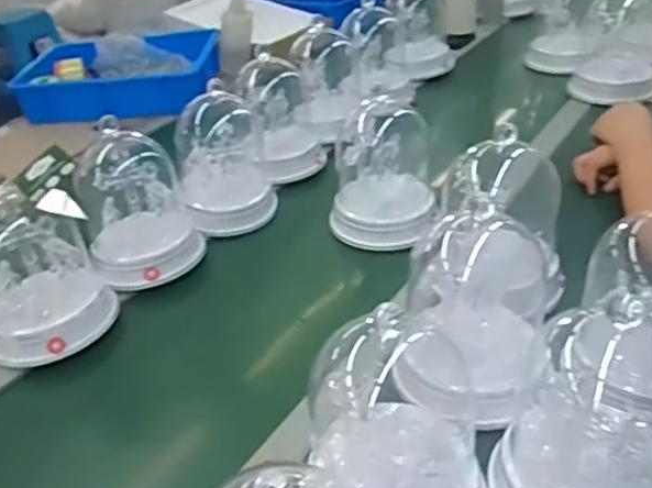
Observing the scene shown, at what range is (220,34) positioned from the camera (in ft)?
4.904

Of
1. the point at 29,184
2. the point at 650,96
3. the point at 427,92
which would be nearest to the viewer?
the point at 29,184

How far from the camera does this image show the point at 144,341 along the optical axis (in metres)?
0.810

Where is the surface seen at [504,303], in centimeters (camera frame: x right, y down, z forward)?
(18.0, 6.0, 69.2)

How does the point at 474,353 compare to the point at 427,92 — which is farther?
the point at 427,92

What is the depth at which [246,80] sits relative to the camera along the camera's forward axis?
41.53 inches

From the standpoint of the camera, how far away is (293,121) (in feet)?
3.838

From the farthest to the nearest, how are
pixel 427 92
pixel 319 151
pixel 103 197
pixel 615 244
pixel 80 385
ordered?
pixel 427 92, pixel 319 151, pixel 103 197, pixel 80 385, pixel 615 244

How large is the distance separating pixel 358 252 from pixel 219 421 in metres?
0.315

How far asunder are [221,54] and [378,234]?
0.770 m

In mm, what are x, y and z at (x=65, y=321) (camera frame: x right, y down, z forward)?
(-295, 88, 757)

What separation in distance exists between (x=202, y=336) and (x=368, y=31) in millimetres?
721

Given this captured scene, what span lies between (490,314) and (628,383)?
137mm

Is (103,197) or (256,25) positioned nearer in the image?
(103,197)

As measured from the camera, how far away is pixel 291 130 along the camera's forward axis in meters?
1.114

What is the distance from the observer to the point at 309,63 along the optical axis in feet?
3.864

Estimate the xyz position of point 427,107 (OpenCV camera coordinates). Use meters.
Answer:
(0.216, -0.294, 1.444)

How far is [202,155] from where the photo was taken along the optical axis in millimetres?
943

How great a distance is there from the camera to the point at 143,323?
2.698 feet

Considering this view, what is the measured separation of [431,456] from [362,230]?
445 mm

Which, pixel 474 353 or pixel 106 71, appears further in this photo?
pixel 106 71

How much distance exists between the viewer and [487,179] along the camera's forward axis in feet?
2.393

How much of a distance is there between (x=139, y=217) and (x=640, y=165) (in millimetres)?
688
